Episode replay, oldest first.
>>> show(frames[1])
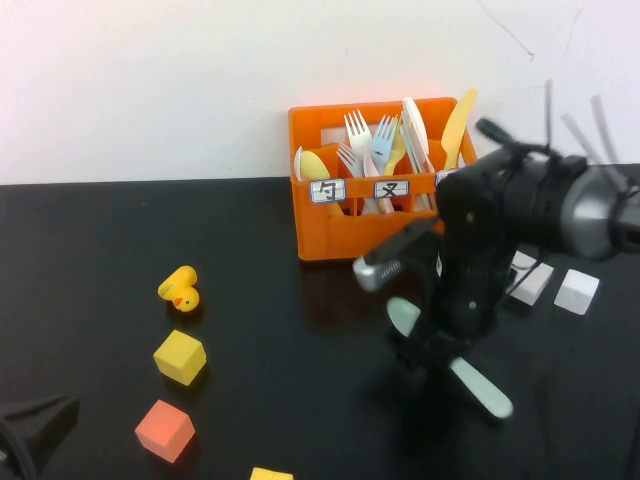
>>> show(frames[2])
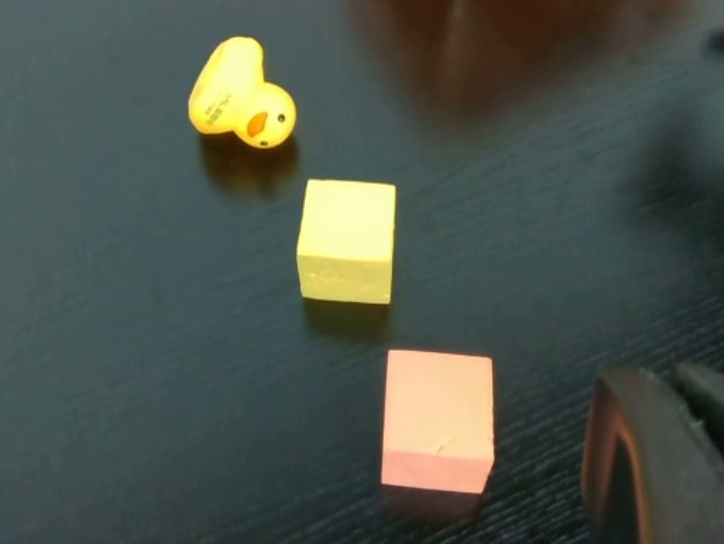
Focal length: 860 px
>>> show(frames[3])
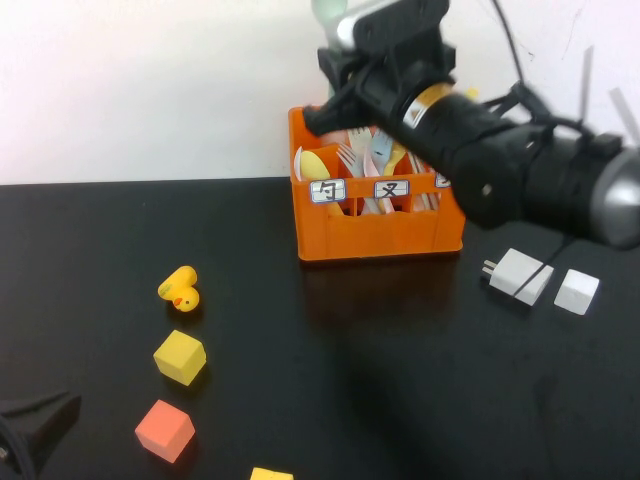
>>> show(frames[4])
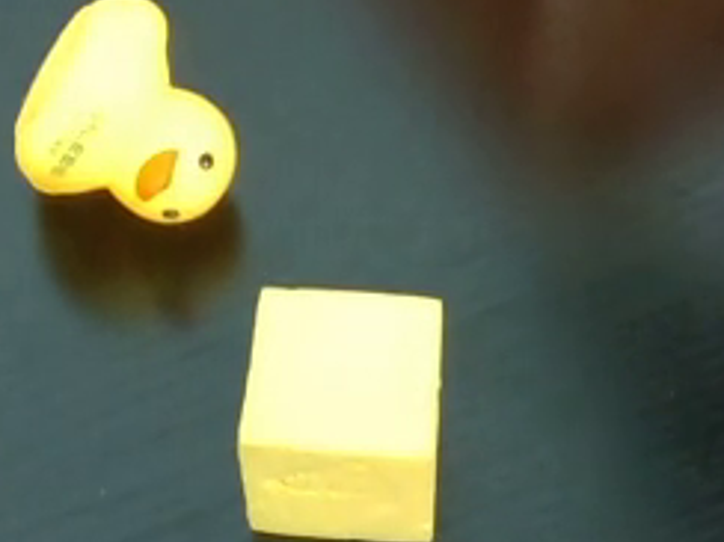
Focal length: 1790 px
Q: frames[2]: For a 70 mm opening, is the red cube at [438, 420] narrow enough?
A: Yes.
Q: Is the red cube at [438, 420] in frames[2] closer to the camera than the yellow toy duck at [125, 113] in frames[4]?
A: Yes.
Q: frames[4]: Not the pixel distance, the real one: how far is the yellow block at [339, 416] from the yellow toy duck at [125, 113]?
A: 95 mm.
